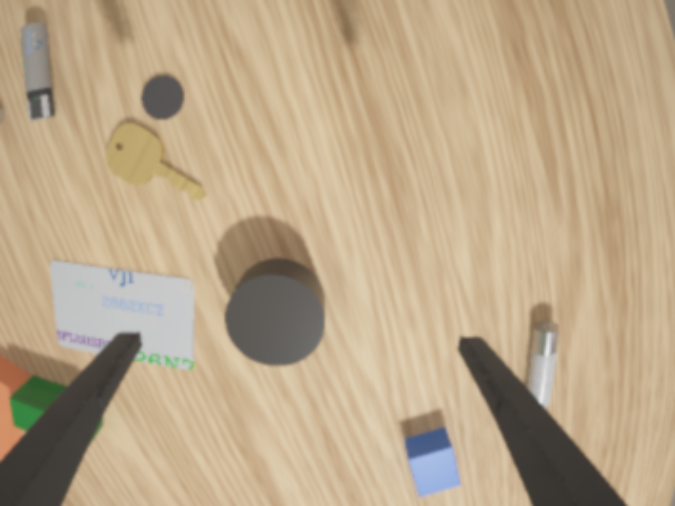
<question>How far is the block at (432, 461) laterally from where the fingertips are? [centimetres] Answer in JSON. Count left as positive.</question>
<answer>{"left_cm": -7.3}</answer>
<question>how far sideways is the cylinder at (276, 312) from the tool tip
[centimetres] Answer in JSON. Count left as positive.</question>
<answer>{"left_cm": 1.1}</answer>
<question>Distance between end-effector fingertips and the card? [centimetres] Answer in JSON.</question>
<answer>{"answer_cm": 14.9}</answer>
